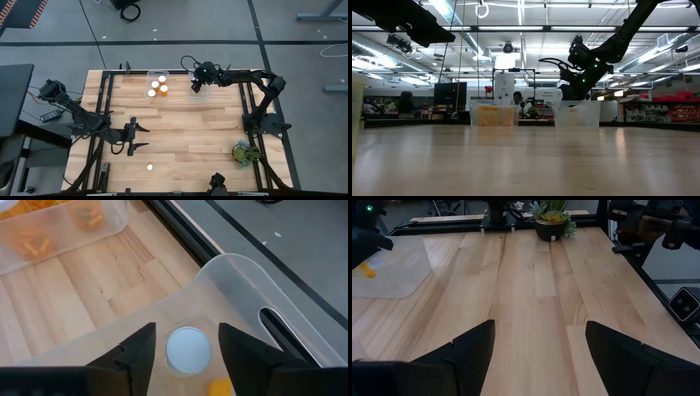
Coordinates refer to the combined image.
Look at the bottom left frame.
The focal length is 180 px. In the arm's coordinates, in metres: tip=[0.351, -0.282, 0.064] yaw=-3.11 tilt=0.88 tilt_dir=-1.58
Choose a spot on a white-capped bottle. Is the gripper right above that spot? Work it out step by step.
White-capped bottle: at (189, 349)
Going straight down, the gripper lands at: (190, 328)
Gap right in the picture: about -0.002 m
Gap up in the picture: about -0.014 m
Picture right, in the arm's axes = (cos(yaw), sin(yaw)) = (cos(-3.11), sin(-3.11)) = (-1.000, -0.032)
Picture up, in the arm's axes = (-sin(yaw), cos(yaw)) = (0.032, -1.000)
Move = gap right * picture right + gap up * picture up = -0.002 * (-1.000, -0.032) + (-0.014) * (0.032, -1.000) = (0.002, 0.014) m
Goal = tip + move = (0.351, -0.282) + (0.002, 0.014) = (0.353, -0.268) m
Length of the move = sqrt(0.002^2 + 0.014^2) = 0.014 m
Lined up (within 0.02 m)? 0.014 < 0.02, so yes
